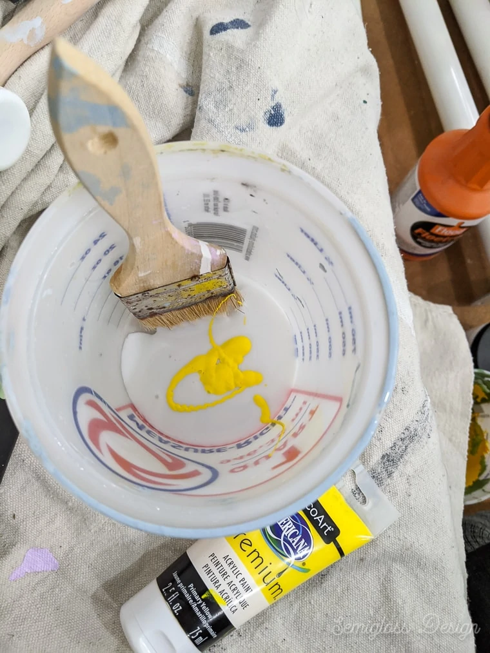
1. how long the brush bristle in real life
around 0.059 metres
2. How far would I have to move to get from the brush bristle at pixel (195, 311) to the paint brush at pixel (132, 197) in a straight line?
Around 0.120 metres.
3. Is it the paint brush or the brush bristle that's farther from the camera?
The brush bristle is further.
